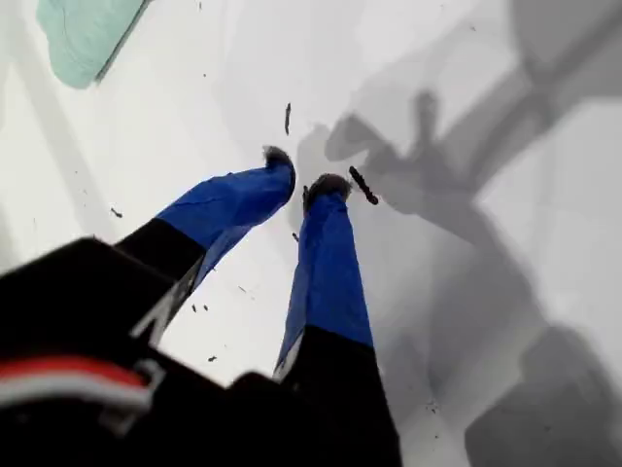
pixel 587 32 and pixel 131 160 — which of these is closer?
pixel 587 32

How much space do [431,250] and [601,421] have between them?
0.07m

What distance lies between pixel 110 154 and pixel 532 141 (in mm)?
222

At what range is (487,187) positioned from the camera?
0.512 feet

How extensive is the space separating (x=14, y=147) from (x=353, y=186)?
27.7 cm

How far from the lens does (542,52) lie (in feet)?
0.46

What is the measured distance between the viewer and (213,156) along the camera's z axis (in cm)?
22.6

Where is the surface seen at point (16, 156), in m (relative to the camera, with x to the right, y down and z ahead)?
(-0.207, -0.055, 0.341)

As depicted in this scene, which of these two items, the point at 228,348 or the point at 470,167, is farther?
the point at 228,348

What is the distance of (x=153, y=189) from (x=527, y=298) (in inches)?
7.49

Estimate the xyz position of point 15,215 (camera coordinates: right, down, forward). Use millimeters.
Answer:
(-221, -14, 363)

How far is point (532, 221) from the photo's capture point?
0.493ft

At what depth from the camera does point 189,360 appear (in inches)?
10.72

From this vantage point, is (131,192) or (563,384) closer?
(563,384)

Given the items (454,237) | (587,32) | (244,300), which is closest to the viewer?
(587,32)

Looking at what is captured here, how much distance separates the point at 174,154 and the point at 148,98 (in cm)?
3.2

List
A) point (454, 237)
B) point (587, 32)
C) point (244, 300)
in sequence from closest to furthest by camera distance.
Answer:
point (587, 32), point (454, 237), point (244, 300)

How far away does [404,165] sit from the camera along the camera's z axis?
17.1 centimetres

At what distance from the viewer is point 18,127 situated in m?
0.33

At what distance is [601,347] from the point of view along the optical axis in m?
0.15

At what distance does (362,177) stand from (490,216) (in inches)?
1.93

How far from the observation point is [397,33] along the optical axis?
0.16 meters

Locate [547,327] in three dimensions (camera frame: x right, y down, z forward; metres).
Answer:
(0.077, 0.030, 0.154)
